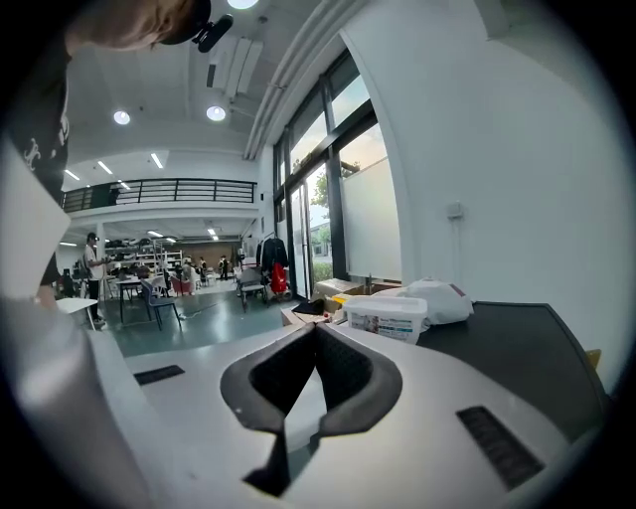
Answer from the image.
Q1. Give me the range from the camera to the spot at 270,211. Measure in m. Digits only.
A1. 3.930

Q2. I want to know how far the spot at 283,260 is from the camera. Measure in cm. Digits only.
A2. 306.7

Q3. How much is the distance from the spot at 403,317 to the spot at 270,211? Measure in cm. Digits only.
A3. 412.4

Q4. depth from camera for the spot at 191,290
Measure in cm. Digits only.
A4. 399.1

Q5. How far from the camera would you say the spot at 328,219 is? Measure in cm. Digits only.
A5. 215.4

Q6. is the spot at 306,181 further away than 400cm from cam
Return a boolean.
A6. false

